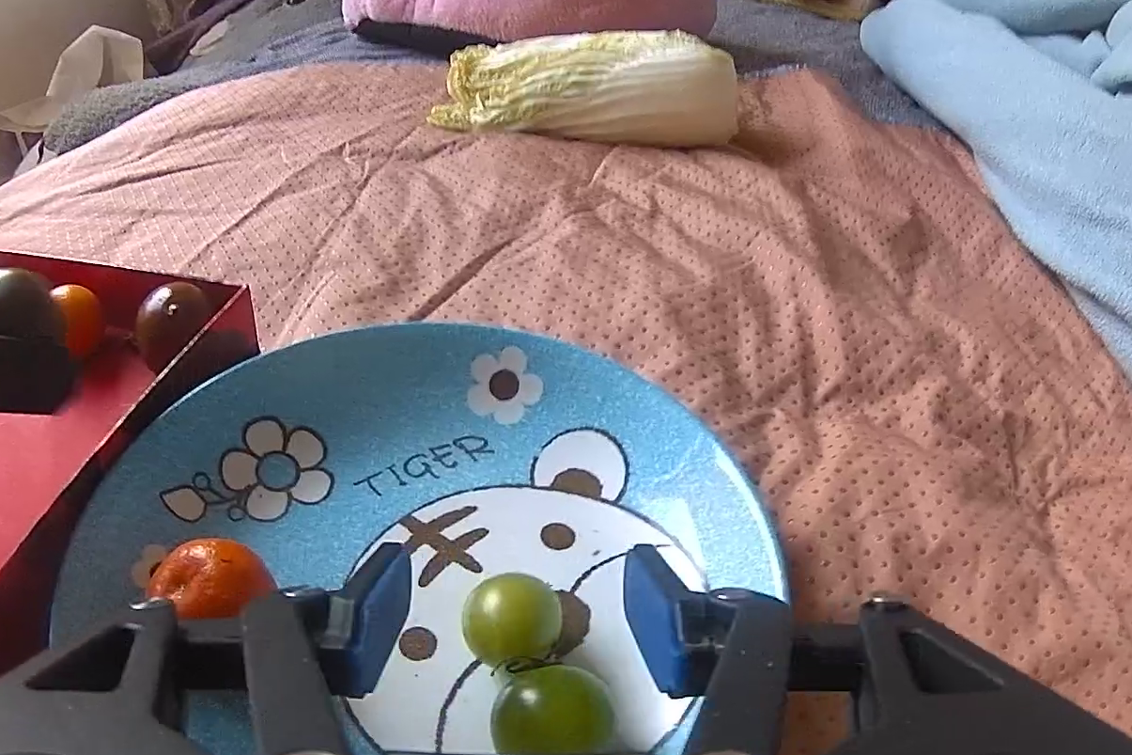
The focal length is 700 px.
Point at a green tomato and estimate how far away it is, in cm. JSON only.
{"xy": [513, 616], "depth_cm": 17.1}
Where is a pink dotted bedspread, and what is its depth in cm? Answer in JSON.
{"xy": [708, 230], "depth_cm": 34.2}
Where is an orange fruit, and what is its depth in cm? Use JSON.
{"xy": [210, 578], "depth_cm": 16.3}
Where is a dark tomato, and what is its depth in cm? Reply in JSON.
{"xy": [8, 303], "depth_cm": 14.9}
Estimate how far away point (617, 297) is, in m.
0.299
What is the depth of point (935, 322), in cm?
29.8
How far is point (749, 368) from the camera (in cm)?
27.2
